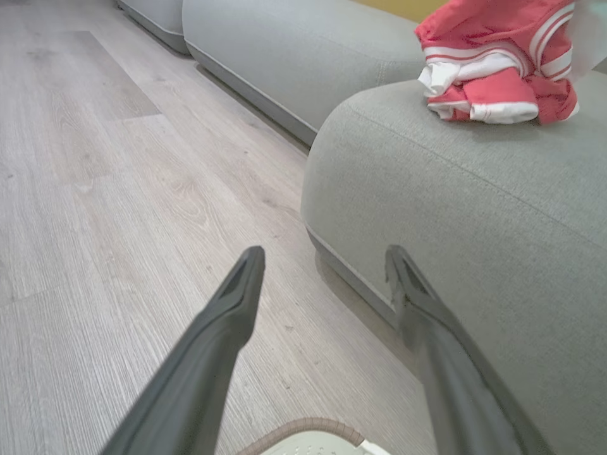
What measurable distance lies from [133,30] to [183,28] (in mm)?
725

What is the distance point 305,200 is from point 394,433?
386 mm

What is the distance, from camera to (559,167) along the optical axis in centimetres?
31.0

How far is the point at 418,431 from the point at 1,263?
0.768 meters

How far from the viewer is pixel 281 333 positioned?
1.769 feet

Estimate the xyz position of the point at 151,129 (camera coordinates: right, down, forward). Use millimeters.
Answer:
(-483, -314, 1010)

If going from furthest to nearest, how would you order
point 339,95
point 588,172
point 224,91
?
point 224,91 → point 339,95 → point 588,172

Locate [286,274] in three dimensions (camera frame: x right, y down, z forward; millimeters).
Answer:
(-35, 95, 633)

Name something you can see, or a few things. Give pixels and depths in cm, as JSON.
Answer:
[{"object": "red white-trimmed garment", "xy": [499, 95], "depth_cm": 32.8}]

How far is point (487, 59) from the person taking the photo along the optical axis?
0.339 metres

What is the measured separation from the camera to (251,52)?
1.015 metres

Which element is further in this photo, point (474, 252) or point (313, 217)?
point (313, 217)

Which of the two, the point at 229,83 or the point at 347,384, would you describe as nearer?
the point at 347,384

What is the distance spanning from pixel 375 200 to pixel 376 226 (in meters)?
0.038

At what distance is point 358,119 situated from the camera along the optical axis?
1.406 ft

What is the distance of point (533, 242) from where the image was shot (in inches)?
11.21

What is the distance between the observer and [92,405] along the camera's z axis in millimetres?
437

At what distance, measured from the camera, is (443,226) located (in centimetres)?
34.3
